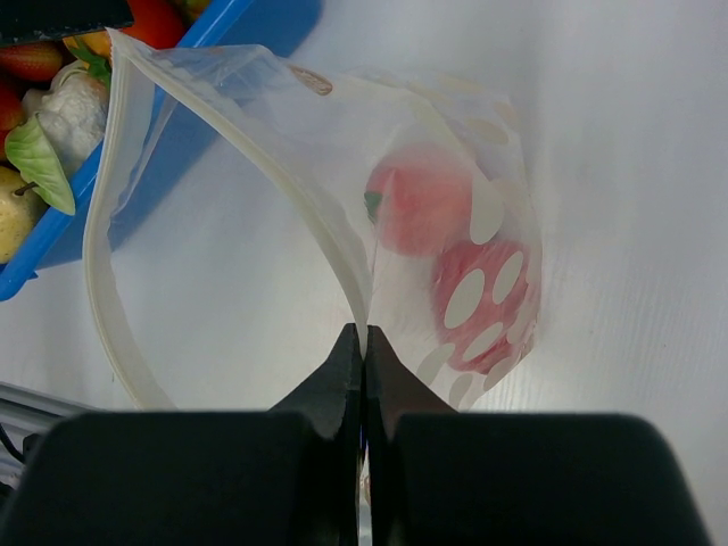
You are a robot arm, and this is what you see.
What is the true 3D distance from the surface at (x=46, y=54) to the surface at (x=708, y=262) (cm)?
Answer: 49.9 centimeters
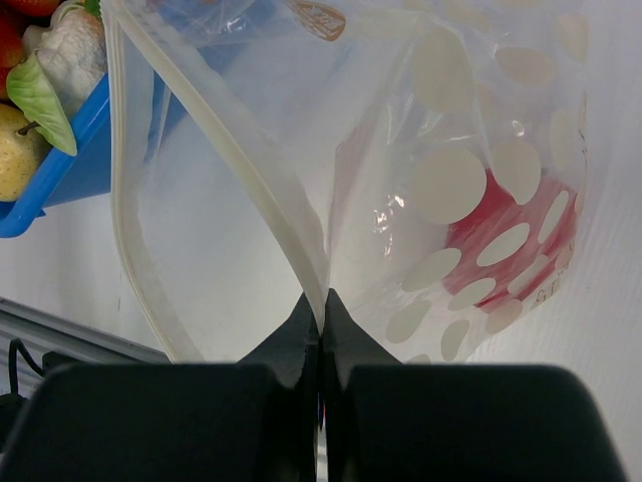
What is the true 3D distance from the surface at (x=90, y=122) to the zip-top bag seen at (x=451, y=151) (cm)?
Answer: 26.0 centimeters
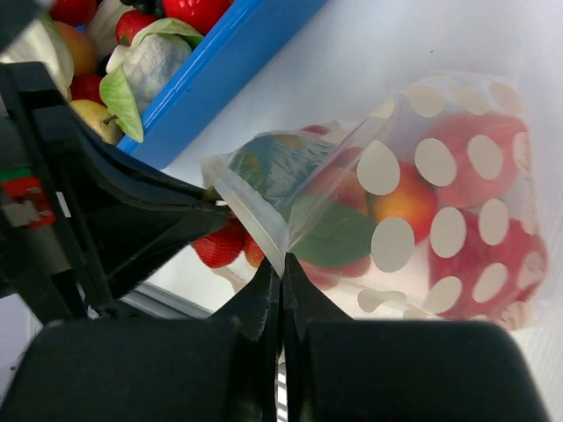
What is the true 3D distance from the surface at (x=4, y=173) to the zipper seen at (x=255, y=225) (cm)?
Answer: 8.4 centimeters
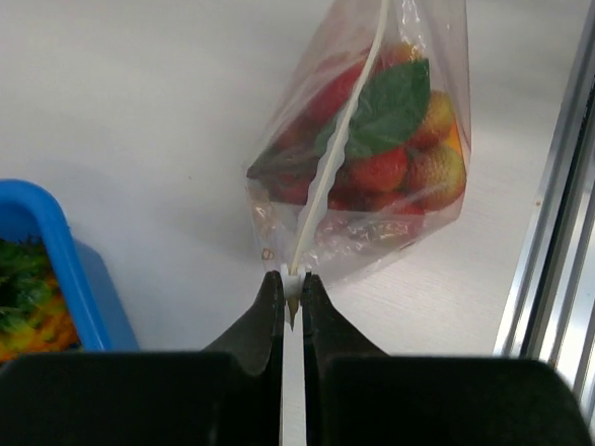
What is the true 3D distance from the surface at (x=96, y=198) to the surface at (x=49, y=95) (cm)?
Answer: 13.0 centimeters
